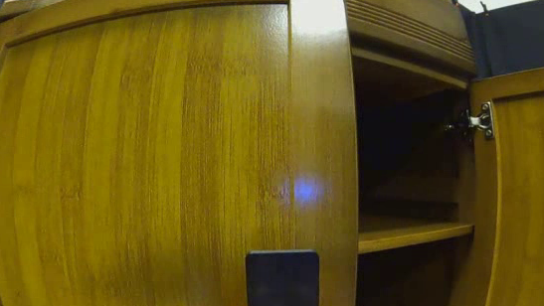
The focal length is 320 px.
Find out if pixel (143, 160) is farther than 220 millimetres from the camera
no
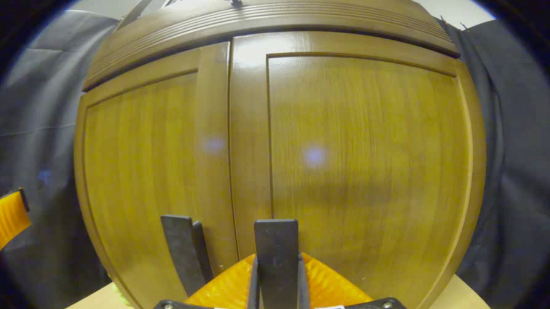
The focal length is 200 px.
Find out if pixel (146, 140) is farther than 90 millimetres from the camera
yes
